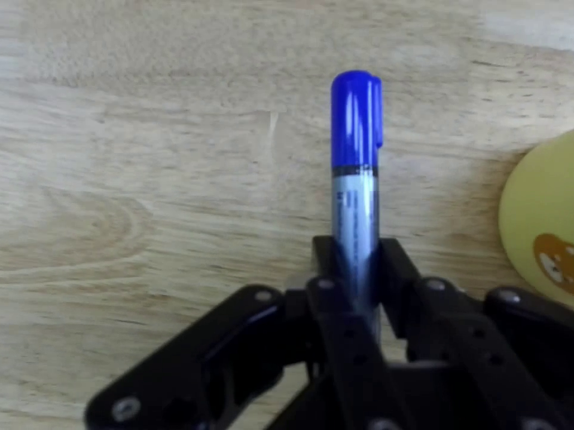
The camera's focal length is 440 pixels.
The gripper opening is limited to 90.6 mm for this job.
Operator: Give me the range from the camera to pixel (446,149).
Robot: 0.224m
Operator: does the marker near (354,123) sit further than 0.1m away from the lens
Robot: yes
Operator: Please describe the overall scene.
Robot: A black gripper reaches in from the bottom of the view, with its fingers on either side of a marker that has a blue cap and a pale barrel. Behind it is a light wooden surface. A rounded yellow object with an orange and white design is partly visible at the right edge.
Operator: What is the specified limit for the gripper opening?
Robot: 90.6 mm
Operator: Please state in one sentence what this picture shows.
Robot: The picture shows a black gripper at a blue-capped marker above a light wooden surface, with part of a yellow object at the right.
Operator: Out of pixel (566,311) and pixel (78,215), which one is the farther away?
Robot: pixel (78,215)
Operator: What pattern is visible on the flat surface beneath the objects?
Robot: Light wood grain
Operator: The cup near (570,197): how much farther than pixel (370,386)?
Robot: 0.085m
